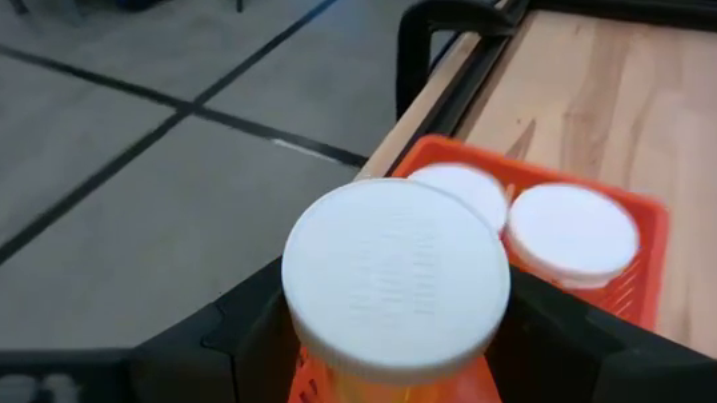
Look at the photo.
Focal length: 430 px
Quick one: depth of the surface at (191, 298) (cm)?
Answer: 118 centimeters or so.
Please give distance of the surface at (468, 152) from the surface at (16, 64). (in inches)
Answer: It comes to 110 inches.
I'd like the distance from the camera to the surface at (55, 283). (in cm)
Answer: About 124 centimeters from the camera.
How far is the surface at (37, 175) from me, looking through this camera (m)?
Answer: It's roughly 1.58 meters from the lens.
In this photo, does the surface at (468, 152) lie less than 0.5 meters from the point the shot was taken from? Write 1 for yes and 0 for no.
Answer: 1
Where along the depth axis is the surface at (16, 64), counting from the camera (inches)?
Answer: Around 87 inches.
